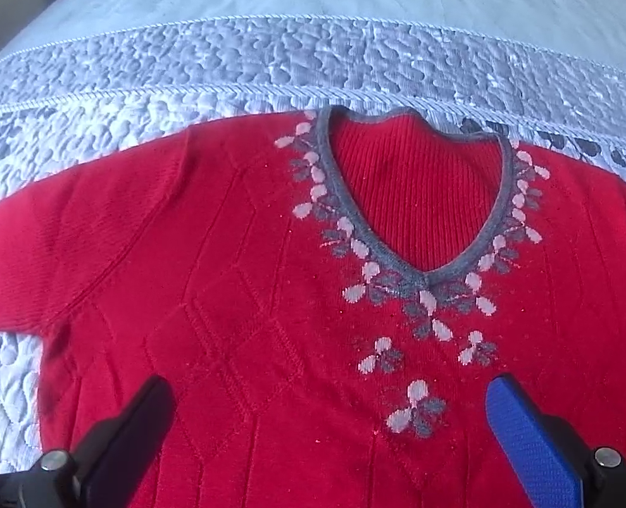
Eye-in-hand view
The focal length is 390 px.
<question>Check if pixel (x=479, y=450) is closer to camera than the sweater at (x=266, y=341). Answer in JSON.</question>
<answer>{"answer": true}</answer>
<question>I want to know how far pixel (x=127, y=441) is from the camera. (in m) Answer in JSON.</question>
<answer>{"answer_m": 0.085}</answer>
<question>whether pixel (x=76, y=396) is farther from the viewer than pixel (x=574, y=145)
Answer in JSON.</question>
<answer>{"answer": false}</answer>
<question>Tell me if pixel (x=264, y=257) is farther away than pixel (x=328, y=86). Answer in JSON.</question>
<answer>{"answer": false}</answer>
<question>Depth of pixel (x=468, y=70) from the viewer (m)? Answer in JSON.</question>
<answer>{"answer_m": 0.342}</answer>
<question>how far the sweater at (x=266, y=341) from pixel (x=479, y=450)
(in m) Answer in JSON.</question>
<answer>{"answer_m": 0.125}</answer>
<question>Any idea how far pixel (x=468, y=70) is from pixel (x=328, y=86) (m)? Answer in JSON.</question>
<answer>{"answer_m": 0.148}</answer>
